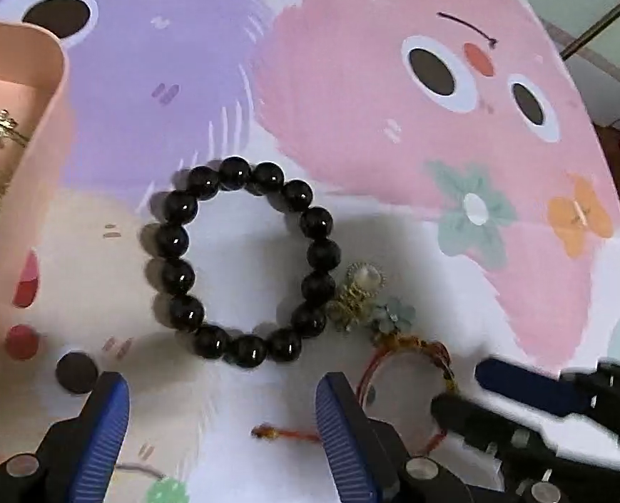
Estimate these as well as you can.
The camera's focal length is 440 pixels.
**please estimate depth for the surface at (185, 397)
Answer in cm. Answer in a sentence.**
The surface at (185, 397) is at a depth of 16.6 cm.

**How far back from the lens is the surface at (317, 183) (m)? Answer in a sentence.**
The z-distance from the camera to the surface at (317, 183) is 0.219 m.

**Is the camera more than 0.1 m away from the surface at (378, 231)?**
Yes.

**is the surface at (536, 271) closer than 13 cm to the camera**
No.

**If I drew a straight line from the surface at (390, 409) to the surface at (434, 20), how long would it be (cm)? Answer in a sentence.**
In the real scene, the surface at (390, 409) and the surface at (434, 20) are separated by 29.3 cm, point to point.

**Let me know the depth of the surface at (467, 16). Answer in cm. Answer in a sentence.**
Looking through the camera, the surface at (467, 16) is about 34.2 cm away.

